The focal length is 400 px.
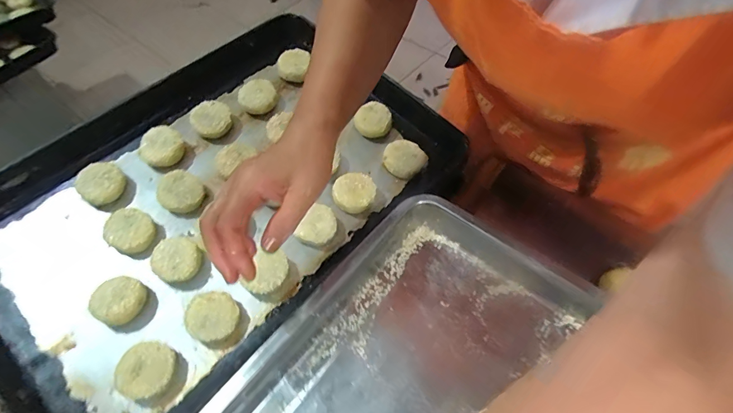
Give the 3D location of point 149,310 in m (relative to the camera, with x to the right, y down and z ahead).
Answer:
(-0.257, 0.123, 0.476)

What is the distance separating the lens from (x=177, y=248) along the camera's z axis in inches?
19.72

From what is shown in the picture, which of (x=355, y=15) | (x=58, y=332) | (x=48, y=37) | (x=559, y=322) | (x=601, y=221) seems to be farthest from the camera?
(x=48, y=37)

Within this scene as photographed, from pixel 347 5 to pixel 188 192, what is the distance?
32.2 centimetres

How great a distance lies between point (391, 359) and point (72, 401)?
341 millimetres

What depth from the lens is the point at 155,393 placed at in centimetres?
42.6

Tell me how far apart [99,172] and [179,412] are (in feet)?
1.062

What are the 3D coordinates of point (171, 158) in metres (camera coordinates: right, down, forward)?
(-0.277, -0.068, 0.572)

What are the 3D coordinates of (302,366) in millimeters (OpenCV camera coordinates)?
(-64, 159, 401)

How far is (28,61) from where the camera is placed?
3.351 ft

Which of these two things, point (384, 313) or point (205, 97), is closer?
point (384, 313)

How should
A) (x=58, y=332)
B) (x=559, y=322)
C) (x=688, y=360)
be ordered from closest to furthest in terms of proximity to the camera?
(x=688, y=360) → (x=559, y=322) → (x=58, y=332)

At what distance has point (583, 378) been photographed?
0.801 feet

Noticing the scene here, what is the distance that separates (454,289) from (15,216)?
55.6 cm

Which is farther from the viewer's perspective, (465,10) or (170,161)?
(170,161)

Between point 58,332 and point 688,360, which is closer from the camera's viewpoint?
point 688,360

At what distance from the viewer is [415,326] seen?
1.405ft

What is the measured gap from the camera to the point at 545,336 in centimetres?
41.5

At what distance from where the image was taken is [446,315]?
0.432 meters

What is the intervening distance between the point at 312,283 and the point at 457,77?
383 millimetres

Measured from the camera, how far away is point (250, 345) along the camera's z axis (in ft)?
1.538

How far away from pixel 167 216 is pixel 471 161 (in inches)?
17.20

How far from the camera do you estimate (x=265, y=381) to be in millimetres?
378
